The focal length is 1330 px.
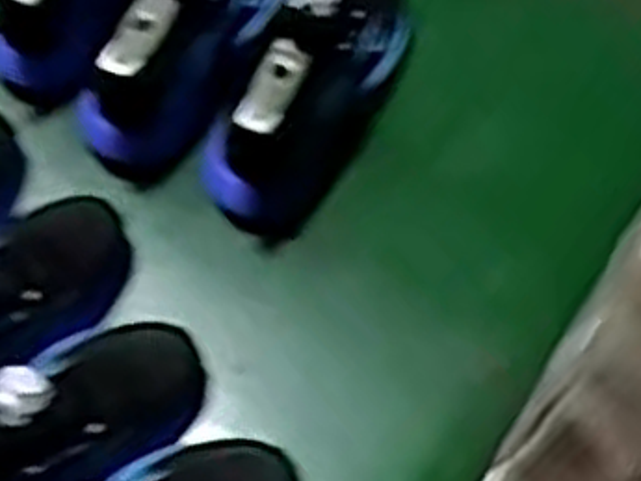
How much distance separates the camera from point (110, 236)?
2.862ft

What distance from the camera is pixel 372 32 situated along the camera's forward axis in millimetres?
903

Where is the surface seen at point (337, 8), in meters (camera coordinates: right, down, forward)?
(0.010, -0.148, 0.849)

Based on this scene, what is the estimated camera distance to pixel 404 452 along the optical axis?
0.85 metres

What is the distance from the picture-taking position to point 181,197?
925 millimetres

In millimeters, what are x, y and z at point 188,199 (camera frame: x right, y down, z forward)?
(-93, -29, 929)

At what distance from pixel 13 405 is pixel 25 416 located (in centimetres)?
1.2

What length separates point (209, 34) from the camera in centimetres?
88.6

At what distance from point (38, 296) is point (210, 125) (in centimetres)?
19.1

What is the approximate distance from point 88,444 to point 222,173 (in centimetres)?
22.3

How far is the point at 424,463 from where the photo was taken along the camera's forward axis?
0.85 m

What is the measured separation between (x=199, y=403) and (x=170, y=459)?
51mm

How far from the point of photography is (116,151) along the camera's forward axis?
90.4 centimetres

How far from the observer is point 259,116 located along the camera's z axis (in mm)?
831

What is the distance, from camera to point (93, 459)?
773mm

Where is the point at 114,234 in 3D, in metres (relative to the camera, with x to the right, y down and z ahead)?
(-0.137, -0.004, 0.877)
